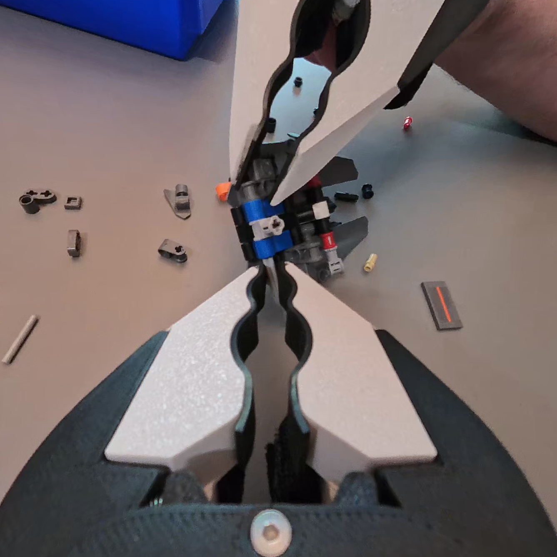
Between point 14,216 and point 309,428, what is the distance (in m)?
0.20

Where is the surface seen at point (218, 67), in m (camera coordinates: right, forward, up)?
(-0.050, 0.292, 0.174)

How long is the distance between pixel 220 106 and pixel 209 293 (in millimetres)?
161

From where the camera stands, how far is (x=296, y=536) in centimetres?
4.6

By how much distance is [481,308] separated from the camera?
213 mm

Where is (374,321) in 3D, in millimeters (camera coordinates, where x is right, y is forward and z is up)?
(56, 194, -26)

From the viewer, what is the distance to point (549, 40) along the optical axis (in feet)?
0.78

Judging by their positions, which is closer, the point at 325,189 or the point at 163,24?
the point at 325,189

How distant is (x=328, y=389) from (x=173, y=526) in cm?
4.1

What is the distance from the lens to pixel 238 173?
141mm

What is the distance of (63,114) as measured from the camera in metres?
0.23

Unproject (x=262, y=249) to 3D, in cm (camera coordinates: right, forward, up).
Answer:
(-0.7, 14.1, 1.1)

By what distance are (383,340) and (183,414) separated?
0.180 feet

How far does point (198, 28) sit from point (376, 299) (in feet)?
0.77

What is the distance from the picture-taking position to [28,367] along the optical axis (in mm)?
149

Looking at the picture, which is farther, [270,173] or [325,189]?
[325,189]

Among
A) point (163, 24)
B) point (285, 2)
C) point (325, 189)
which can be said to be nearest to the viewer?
point (285, 2)

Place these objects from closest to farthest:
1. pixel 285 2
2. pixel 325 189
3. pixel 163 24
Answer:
pixel 285 2
pixel 325 189
pixel 163 24

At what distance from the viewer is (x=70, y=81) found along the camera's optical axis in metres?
0.25

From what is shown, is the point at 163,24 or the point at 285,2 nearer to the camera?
the point at 285,2

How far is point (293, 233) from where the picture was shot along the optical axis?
153 mm

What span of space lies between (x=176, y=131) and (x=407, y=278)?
188mm

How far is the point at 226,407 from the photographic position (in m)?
0.07
